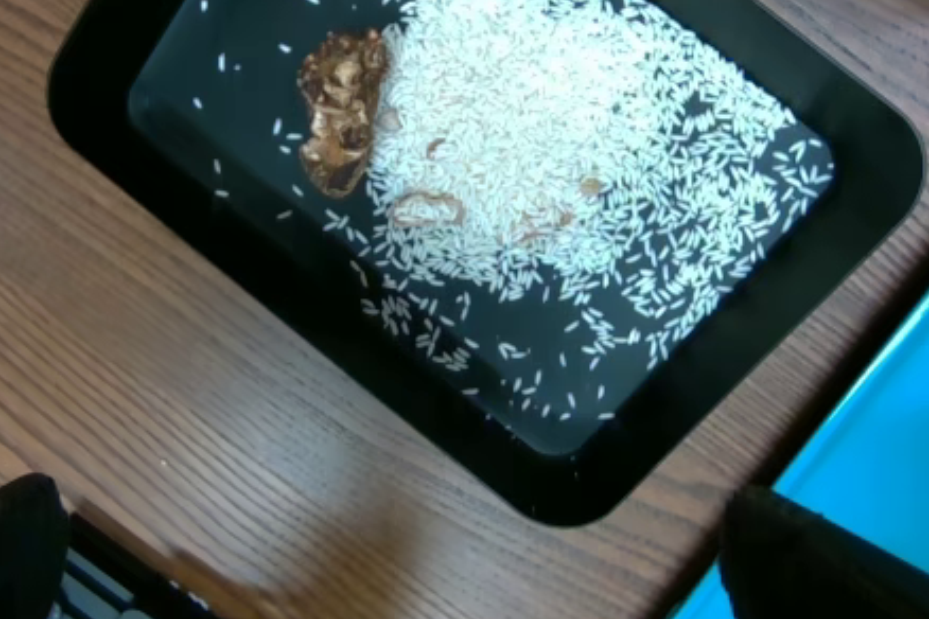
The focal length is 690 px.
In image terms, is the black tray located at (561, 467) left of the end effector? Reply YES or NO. NO
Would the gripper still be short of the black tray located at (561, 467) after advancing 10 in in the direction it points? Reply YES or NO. NO
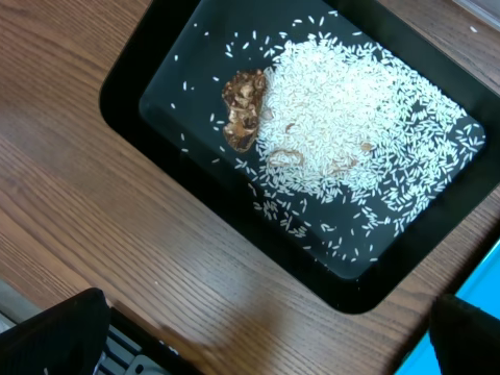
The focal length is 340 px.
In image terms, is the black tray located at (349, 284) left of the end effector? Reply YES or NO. NO
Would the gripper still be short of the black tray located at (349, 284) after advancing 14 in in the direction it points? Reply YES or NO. NO
